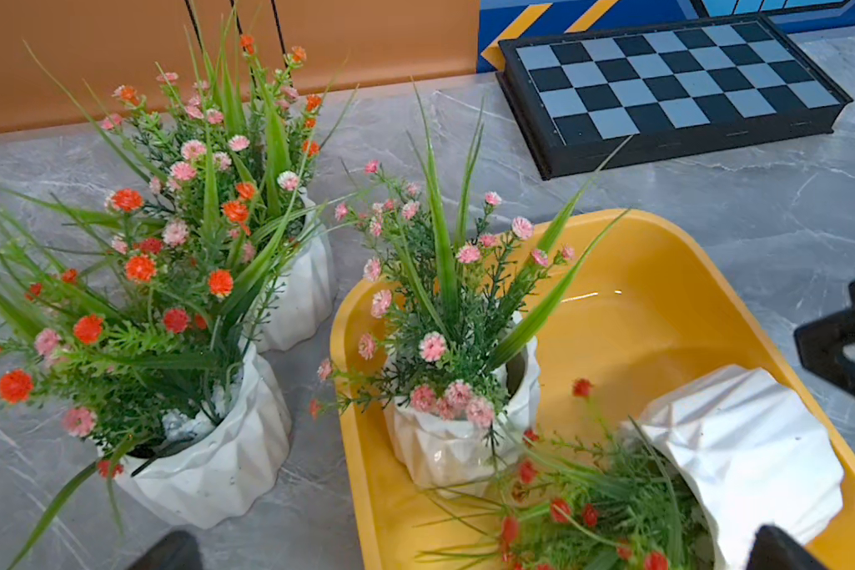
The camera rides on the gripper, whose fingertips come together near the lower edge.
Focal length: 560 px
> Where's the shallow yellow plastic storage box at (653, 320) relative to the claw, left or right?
right
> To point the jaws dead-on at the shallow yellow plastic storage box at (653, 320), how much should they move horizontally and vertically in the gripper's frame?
right: 129 mm, down: 147 mm
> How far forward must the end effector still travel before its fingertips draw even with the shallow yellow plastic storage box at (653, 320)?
approximately 280 mm
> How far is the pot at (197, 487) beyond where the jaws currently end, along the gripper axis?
approximately 137 mm
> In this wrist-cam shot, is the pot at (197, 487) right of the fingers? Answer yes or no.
no
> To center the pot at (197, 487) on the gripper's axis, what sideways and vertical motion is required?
left: 141 mm, down: 143 mm
